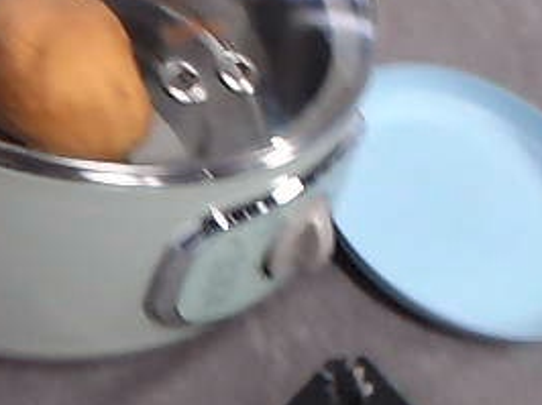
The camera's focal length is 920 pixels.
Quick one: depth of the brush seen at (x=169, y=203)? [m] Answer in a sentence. I can't answer that: there isn't a brush in the photo.
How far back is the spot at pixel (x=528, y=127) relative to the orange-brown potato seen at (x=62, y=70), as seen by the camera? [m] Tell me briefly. 0.214 meters behind.
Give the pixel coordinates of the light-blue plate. (x=479, y=208)
